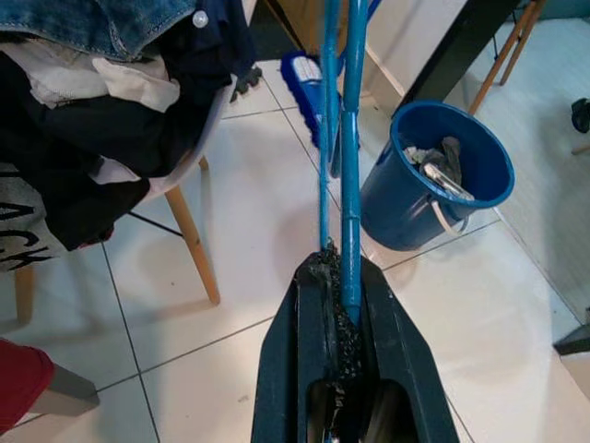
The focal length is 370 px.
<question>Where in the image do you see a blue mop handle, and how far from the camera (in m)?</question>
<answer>(348, 157), 0.09 m</answer>
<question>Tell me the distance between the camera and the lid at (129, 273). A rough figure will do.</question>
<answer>Lid not visible</answer>
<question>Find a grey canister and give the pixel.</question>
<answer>Not in the image</answer>
